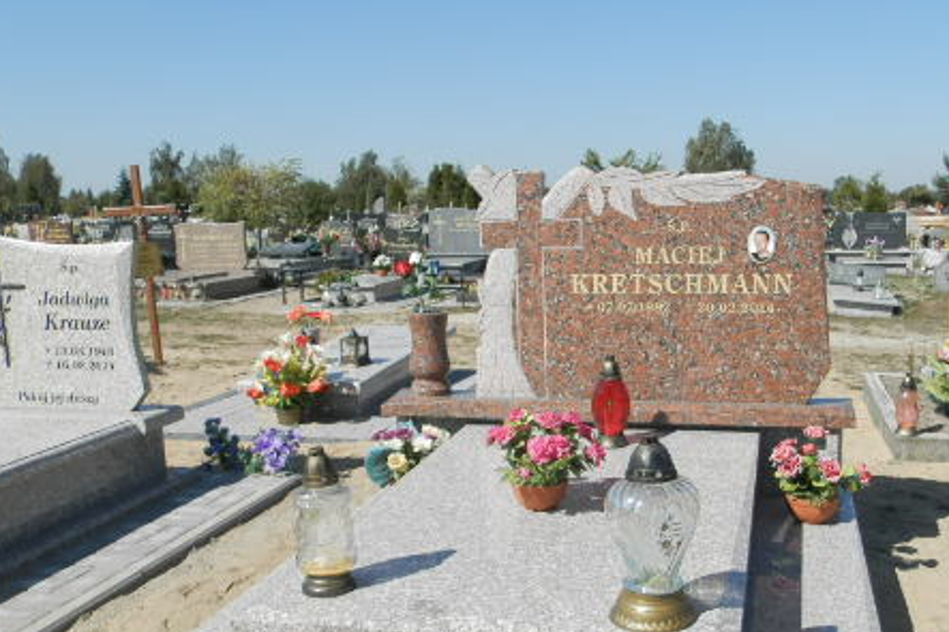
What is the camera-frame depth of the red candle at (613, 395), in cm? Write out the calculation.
Opposite edges: (610, 355), (610, 447)
Real span parallel to the image plane ≈ 33.3 cm
Span in pixels = 447 − 355 = 92 px
Focal length ≈ 990 px
Distance from the camera = focal length × real span / span in pixels = 990 × 33.3 / 92 = 358.3 cm
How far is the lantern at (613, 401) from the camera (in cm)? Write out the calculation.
Opposite edges: (610, 355), (610, 447)
Real span parallel to the image plane ≈ 33.2 cm
Span in pixels = 447 − 355 = 92 px
Distance from the camera = focal length × real span / span in pixels = 990 × 33.2 / 92 = 357.3 cm
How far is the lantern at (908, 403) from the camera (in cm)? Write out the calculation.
Opposite edges: (910, 370), (909, 436)
Real span parallel to the image plane ≈ 29.3 cm
Span in pixels = √((910 − 909)² + (436 − 370)²) = 66 px
Distance from the camera = focal length × real span / span in pixels = 990 × 29.3 / 66 = 439.5 cm
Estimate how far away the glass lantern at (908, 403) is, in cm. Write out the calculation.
Opposite edges: (910, 370), (909, 436)
Real span parallel to the image plane ≈ 29.3 cm
Span in pixels = √((910 − 909)² + (436 − 370)²) = 66 px
Distance from the camera = focal length × real span / span in pixels = 990 × 29.3 / 66 = 439.5 cm
